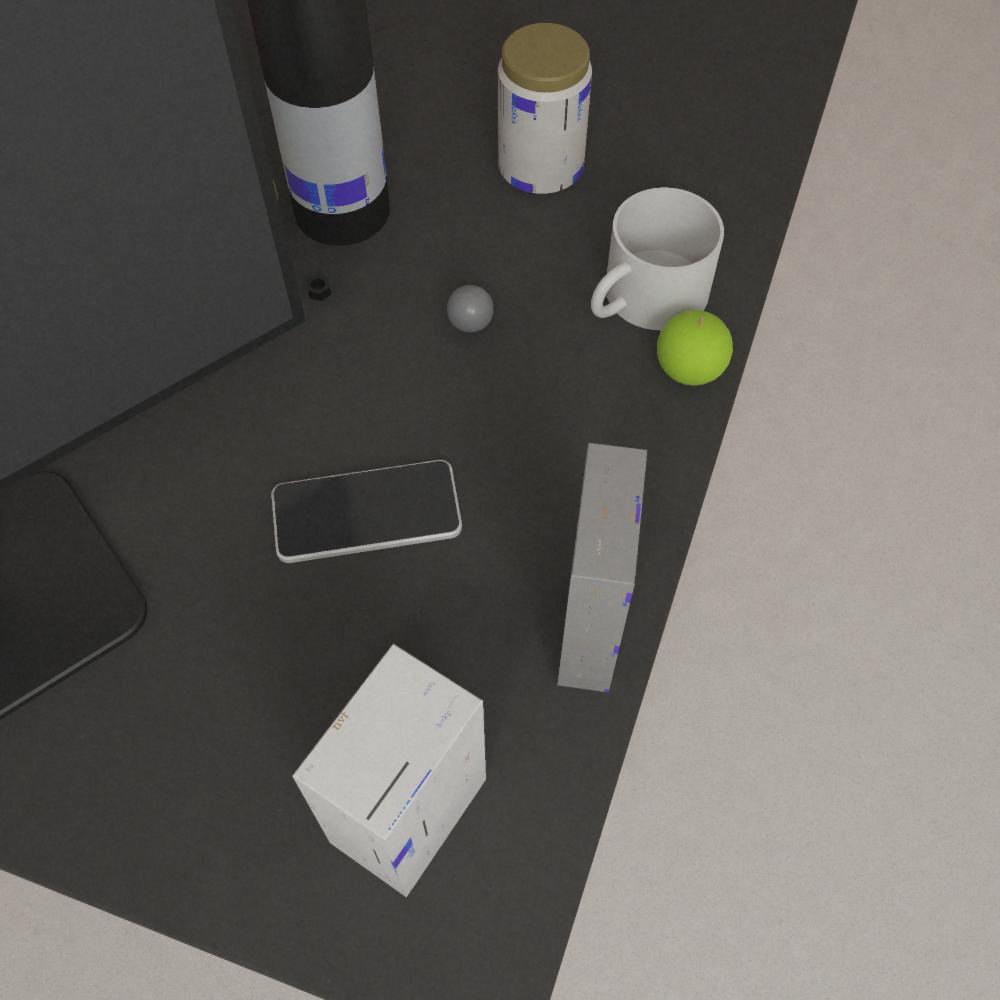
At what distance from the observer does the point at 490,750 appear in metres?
0.78

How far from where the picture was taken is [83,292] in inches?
26.10

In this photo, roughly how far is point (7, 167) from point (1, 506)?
14.32 inches

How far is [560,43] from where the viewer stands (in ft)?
3.12

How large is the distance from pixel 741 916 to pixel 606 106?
101.9cm

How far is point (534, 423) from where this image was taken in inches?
35.94

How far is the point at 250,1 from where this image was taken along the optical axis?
2.686 ft

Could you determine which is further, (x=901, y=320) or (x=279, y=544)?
(x=901, y=320)

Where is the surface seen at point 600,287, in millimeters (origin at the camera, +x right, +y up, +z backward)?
(82, 173, -907)

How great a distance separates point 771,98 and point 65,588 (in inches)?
31.57

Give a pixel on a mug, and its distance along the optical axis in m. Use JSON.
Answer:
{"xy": [664, 242], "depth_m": 0.992}

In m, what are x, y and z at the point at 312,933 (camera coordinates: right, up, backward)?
(-0.120, -0.278, -0.716)

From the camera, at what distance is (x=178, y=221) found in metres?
0.67

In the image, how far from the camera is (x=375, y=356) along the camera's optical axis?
0.95 meters

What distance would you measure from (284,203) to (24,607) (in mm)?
441

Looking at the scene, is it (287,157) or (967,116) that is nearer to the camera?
(287,157)

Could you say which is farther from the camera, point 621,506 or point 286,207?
point 286,207

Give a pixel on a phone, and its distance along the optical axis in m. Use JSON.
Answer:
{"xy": [365, 511], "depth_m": 0.862}

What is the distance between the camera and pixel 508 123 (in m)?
0.98
